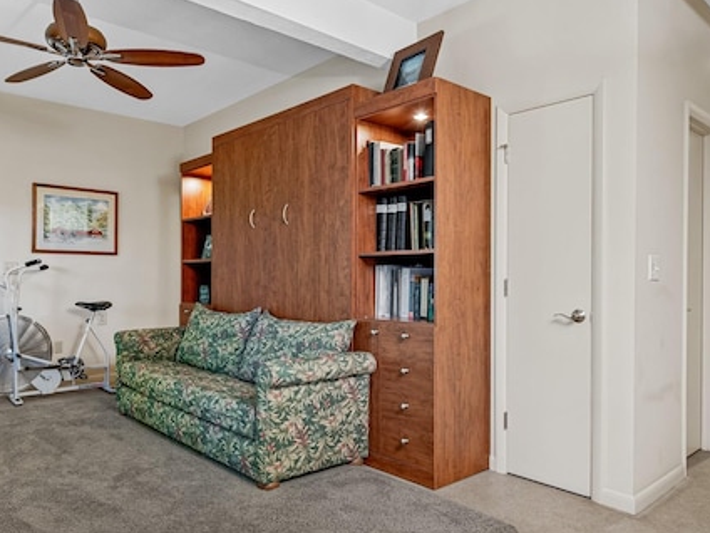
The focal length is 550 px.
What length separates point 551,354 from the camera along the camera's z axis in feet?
9.43

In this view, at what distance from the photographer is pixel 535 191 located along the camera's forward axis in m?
2.96

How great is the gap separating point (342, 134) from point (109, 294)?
11.3 feet

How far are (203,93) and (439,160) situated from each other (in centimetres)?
298

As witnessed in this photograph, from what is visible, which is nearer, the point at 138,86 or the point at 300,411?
the point at 300,411

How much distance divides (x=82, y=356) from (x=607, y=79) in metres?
4.98

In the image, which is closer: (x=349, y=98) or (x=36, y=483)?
(x=36, y=483)

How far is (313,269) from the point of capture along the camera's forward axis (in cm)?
348

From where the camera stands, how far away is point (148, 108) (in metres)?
5.44

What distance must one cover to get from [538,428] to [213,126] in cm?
428

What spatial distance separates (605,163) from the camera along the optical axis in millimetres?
2697

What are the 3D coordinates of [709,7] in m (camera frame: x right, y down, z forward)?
(2.04, -1.49, 3.37)

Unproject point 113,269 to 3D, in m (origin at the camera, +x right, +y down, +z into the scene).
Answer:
(-2.53, 0.03, 5.53)

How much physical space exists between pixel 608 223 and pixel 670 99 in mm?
803

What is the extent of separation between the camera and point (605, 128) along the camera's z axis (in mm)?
2702

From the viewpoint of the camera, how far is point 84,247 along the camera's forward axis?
5329mm

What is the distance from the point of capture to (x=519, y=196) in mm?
3028

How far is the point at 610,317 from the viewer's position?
2673 millimetres

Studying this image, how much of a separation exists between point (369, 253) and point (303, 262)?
0.53 meters

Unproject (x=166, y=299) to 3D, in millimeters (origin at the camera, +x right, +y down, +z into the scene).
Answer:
(-2111, 366, 5956)

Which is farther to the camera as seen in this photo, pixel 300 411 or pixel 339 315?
pixel 339 315
